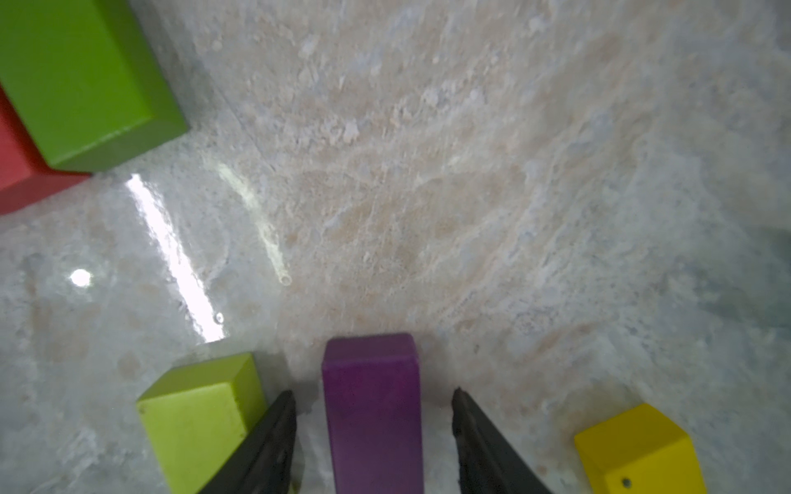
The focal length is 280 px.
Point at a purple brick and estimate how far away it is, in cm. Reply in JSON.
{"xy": [369, 367], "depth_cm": 7.9}
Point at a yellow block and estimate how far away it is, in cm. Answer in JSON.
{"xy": [635, 451], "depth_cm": 9.3}
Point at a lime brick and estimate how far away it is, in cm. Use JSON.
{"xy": [83, 83], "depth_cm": 6.4}
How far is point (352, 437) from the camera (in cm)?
8.2
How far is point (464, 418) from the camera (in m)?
0.08
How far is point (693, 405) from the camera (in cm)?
10.6
